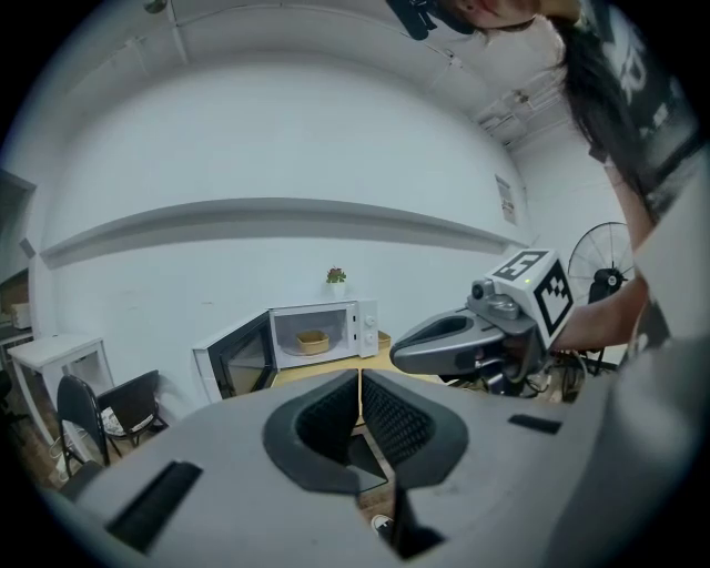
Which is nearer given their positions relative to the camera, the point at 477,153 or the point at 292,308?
the point at 292,308

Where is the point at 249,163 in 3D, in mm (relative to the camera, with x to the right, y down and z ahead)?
(-557, -621, 667)

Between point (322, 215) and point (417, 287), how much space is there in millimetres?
818

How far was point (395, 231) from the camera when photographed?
1120 millimetres

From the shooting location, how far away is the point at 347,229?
3.314 ft

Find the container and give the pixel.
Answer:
[312, 343]

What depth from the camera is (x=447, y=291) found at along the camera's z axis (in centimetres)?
128.5

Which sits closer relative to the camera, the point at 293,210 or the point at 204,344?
the point at 204,344

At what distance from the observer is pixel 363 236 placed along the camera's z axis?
1.04m

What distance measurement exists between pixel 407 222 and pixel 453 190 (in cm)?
50.0

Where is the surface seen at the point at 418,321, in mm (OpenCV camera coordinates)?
(460, 281, 1182)

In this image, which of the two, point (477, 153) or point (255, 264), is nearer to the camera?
point (255, 264)

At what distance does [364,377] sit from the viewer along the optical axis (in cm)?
9.9

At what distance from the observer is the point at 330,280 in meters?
0.89

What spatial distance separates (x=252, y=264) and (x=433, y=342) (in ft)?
3.14

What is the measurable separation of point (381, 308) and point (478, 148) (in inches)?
84.52

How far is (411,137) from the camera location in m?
1.01

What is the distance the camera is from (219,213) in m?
0.76
